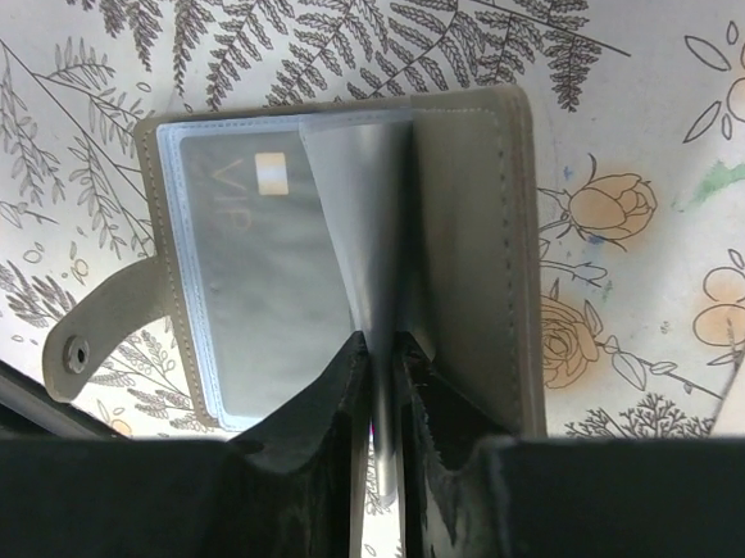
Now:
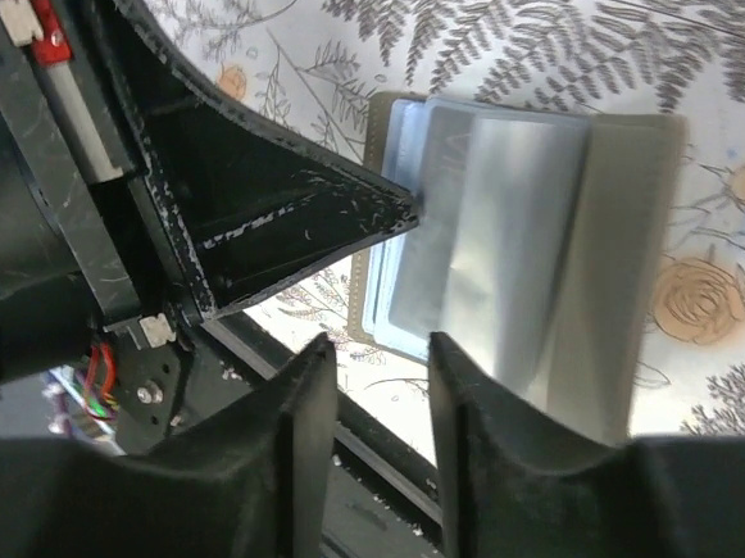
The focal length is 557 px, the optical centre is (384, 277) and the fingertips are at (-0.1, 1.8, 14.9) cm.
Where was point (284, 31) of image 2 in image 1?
[6, 23]
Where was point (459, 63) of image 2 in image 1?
[238, 66]
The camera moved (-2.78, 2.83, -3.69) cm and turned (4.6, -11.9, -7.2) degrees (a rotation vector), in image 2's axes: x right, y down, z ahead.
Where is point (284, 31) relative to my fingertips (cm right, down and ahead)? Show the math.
Match in image 1: (6, 23)
Lens distortion: small
With the camera's turn undone = (6, 23) rotated by (-4.6, 11.9, 7.2) degrees = (191, 65)
Shift in x = 191 - 284 = -93 px
Pixels from centre = 191 - 384 = -193 px
Depth = (focal length · move right - pixels from centre · move ahead) / shift = (557 · (-2.78) - (-193) · (-3.69)) / (-93) = (-1548.46 - 712.17) / (-93) = -2260.63 / (-93) = 24.3 cm
Right of the camera = (x - centre x) · depth / focal length = (284 - 384) · 24.3 / 557 = -4.4 cm
Down from the camera = (y - centre y) · depth / focal length = (31 - 277) · 24.3 / 557 = -10.7 cm
Offset = (right, down, depth) - fingertips = (-4.4, -10.7, 24.3) - (-0.1, 1.8, 14.9) = (-4.3, -12.5, 9.4) cm
Is that point where the fingertips would close? no
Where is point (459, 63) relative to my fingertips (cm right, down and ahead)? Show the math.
Match in image 1: (238, 66)
Lens distortion: small
With the camera's turn undone = (238, 66) rotated by (-4.6, 11.9, 7.2) degrees = (382, 112)
Shift in x = 382 - 459 = -77 px
Pixels from centre = 382 - 384 = -2 px
Depth = (focal length · move right - pixels from centre · move ahead) / shift = (557 · (-2.78) - (-2) · (-3.69)) / (-77) = (-1548.46 - 7.38) / (-77) = -1555.84 / (-77) = 20.2 cm
Right of the camera = (x - centre x) · depth / focal length = (459 - 384) · 20.2 / 557 = 2.7 cm
Down from the camera = (y - centre y) · depth / focal length = (63 - 277) · 20.2 / 557 = -7.8 cm
Offset = (right, down, depth) - fingertips = (2.7, -7.8, 20.2) - (-0.1, 1.8, 14.9) = (2.8, -9.6, 5.3) cm
Is that point where the fingertips would close? no
